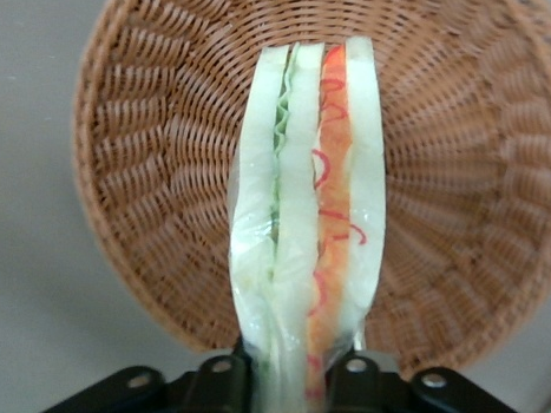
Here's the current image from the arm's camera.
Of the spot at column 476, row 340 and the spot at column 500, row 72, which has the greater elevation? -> the spot at column 476, row 340
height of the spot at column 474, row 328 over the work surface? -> 5.0 centimetres
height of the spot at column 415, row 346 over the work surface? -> 4.1 centimetres
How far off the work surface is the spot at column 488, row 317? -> 5.2 centimetres
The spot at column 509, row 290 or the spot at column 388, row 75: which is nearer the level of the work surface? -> the spot at column 388, row 75
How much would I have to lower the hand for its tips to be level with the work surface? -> 15.8 centimetres
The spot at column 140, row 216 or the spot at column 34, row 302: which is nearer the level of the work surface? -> the spot at column 34, row 302
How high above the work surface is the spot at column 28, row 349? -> 0.0 centimetres
